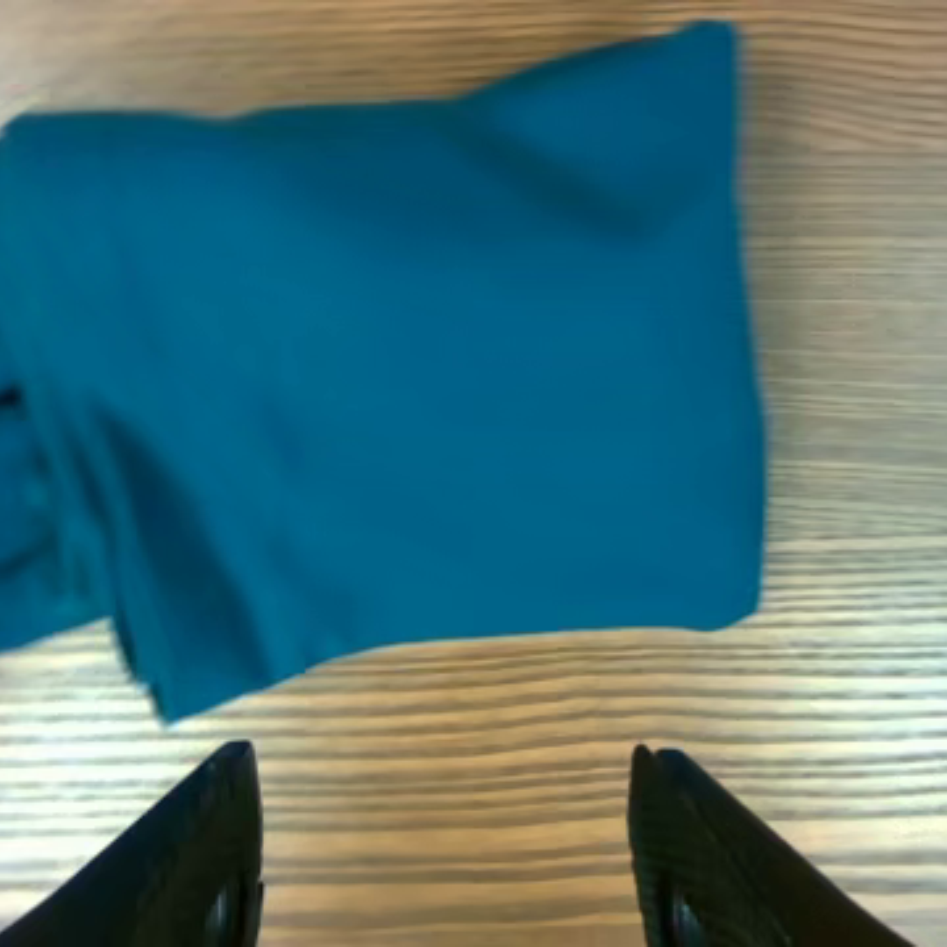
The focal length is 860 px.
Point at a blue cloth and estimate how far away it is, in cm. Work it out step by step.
Position in the image: (282, 393)
Edges: (144, 114), (224, 698)
Size in the image = √((224 - 144)² + (698 - 114)²) = 589 px
True size ≈ 17.3 cm
Distance = focal length · true size / size in the image = 860 · 17.3 / 589 = 25.3 cm
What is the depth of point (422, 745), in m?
0.30
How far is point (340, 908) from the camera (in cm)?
31.4
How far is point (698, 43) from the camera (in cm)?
22.5
